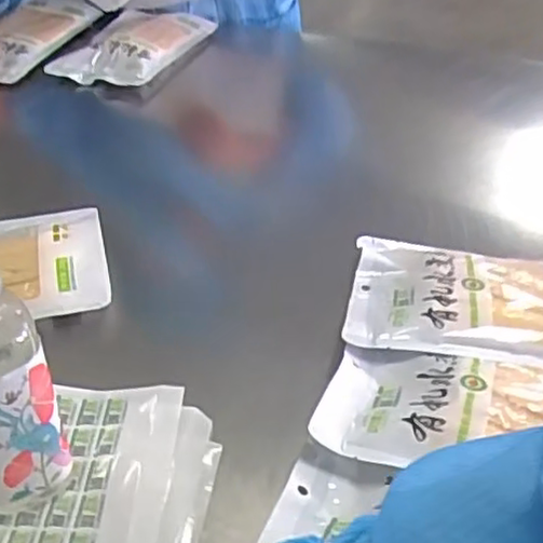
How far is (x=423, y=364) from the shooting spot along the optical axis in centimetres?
54.1

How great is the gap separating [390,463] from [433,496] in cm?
13.3

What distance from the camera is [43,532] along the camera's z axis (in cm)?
46.0

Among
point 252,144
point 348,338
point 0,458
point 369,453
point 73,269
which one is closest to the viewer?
point 0,458

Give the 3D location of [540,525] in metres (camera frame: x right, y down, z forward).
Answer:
(0.108, 0.103, 0.304)

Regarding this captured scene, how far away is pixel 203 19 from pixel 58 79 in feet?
0.868

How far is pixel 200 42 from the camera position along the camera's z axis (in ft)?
3.637

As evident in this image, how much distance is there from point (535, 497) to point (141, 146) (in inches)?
43.41

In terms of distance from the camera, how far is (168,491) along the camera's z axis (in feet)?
1.576

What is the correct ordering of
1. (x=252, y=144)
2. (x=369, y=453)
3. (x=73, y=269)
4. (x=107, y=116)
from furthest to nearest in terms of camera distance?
(x=252, y=144), (x=107, y=116), (x=73, y=269), (x=369, y=453)

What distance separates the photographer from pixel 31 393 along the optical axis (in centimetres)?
42.1

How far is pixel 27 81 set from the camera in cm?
100.4

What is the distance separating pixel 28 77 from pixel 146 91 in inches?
6.64

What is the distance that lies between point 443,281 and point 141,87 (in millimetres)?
554

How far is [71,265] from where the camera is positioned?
0.634m

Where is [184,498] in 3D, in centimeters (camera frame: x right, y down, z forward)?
(-5.8, 15.0, 48.1)

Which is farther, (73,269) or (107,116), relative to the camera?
(107,116)

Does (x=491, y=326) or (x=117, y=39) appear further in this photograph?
(x=117, y=39)

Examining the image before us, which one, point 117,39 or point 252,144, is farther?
point 252,144

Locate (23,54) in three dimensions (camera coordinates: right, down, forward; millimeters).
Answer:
(-356, -312, 1024)

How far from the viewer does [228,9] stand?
1.176m

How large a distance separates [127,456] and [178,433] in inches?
1.59

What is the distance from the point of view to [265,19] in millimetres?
1243
